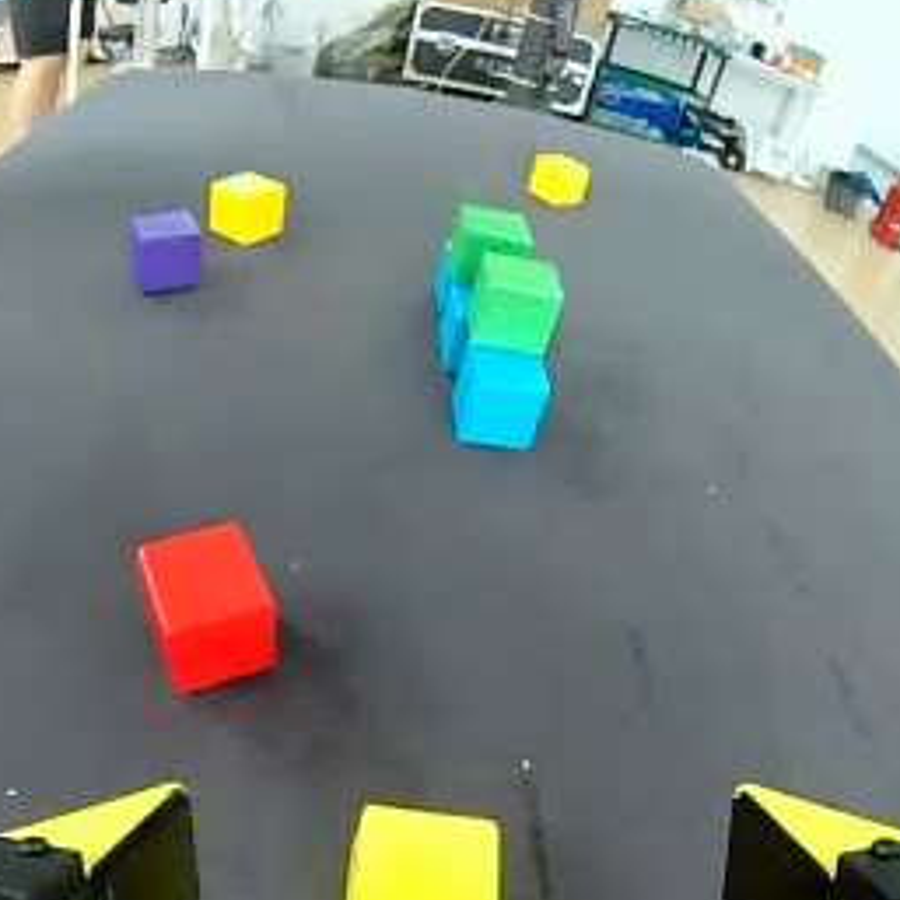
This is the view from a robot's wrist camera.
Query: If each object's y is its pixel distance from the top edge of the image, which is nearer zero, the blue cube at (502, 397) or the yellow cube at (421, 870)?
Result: the blue cube
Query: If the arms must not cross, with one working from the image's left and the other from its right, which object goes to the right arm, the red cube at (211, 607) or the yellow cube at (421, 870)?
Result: the yellow cube
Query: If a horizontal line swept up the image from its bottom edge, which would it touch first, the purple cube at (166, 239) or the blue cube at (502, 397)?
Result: the blue cube
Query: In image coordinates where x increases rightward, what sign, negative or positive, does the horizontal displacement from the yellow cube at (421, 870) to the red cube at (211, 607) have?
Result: negative
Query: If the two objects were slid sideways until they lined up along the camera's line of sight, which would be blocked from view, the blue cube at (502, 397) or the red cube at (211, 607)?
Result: the blue cube
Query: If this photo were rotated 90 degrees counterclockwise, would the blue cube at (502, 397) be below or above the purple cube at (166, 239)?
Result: above
